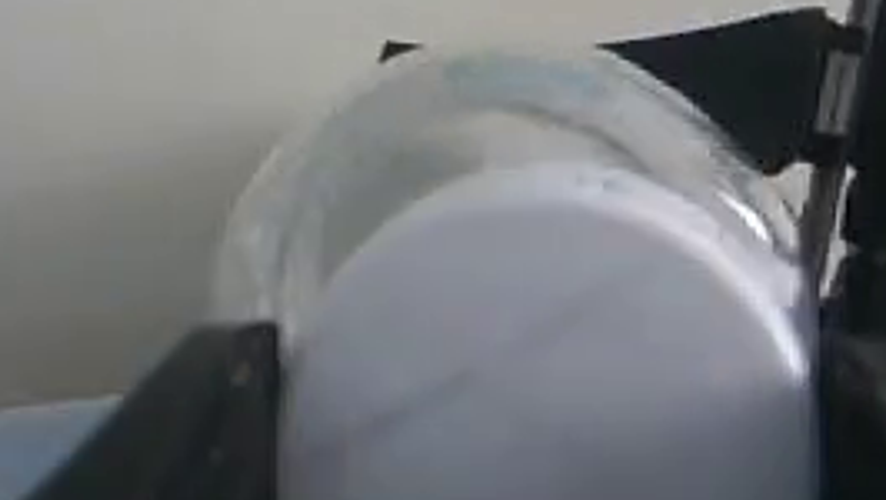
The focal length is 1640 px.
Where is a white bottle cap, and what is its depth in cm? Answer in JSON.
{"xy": [554, 408], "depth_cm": 10.4}
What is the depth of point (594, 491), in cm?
9.2
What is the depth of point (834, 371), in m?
0.112
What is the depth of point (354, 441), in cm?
10.6
